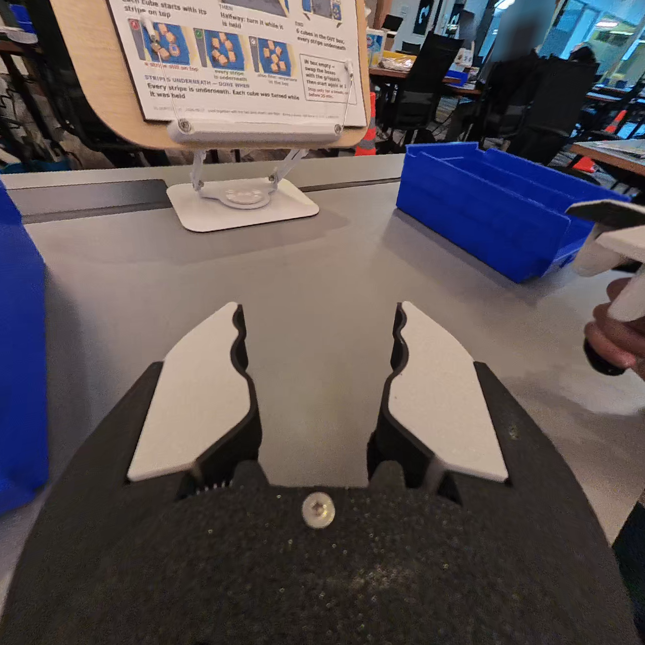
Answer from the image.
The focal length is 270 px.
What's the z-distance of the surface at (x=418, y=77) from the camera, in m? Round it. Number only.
2.36
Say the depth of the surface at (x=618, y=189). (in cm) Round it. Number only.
281
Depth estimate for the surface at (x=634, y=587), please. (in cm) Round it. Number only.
21
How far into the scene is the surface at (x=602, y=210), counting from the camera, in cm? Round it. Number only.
20
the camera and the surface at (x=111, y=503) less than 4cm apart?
nope
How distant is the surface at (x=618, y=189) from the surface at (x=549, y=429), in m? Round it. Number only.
4.14
